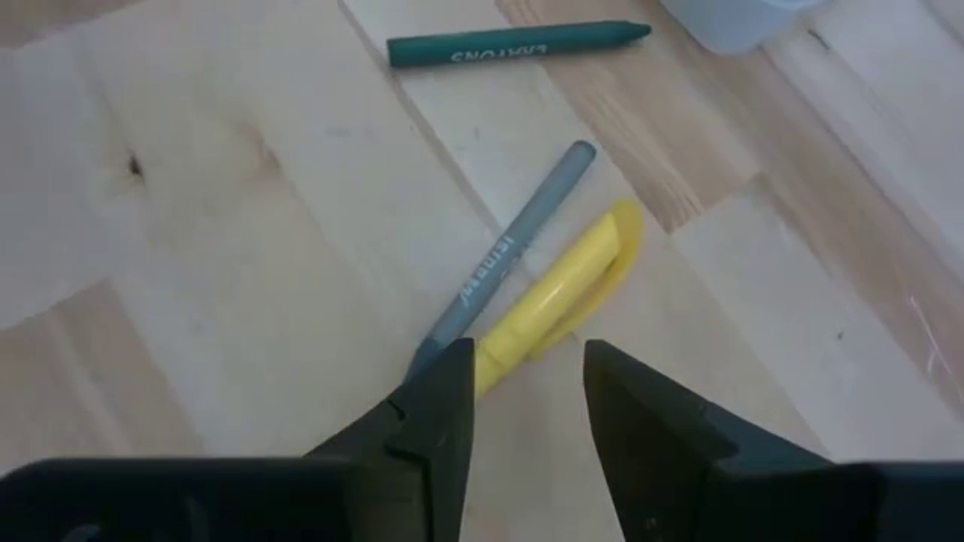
What left-right shift would put the TCP in line with the grey pen @ 476,292, in cm?
My estimate is 1.3 cm to the left.
tool tip to the yellow marker @ 547,315, distance please
(Unit: cm)
That's about 2.6 cm.
Given the gripper's current pointing direction, how far ahead of the fingertips is the grey pen @ 476,292, in cm?
3.1 cm forward.
Where does the green pen @ 607,35 sit relative to the end effector, in its frame, along all three axes, in cm?
3.0 cm to the right, 7.3 cm up and 8.3 cm forward in the gripper frame.
